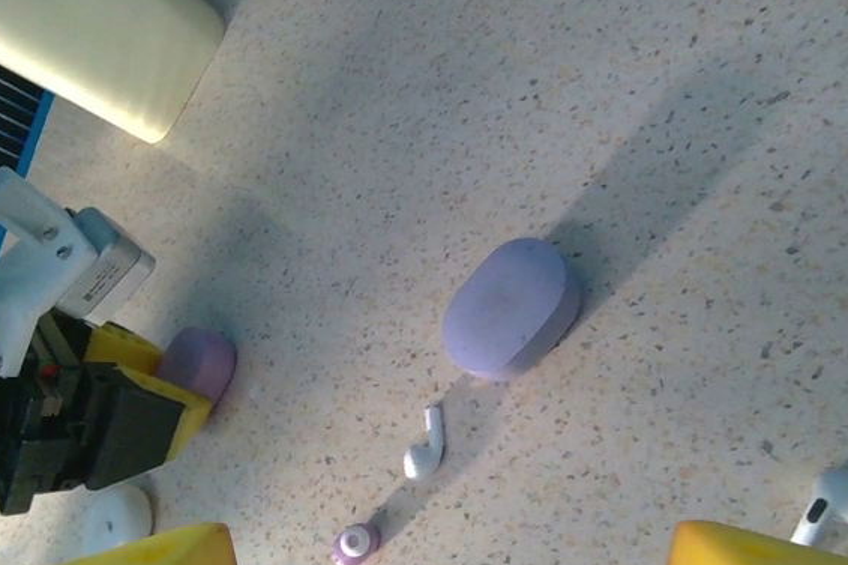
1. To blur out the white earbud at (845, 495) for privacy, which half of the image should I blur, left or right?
right
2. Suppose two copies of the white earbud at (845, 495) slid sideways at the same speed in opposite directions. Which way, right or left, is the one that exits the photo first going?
right
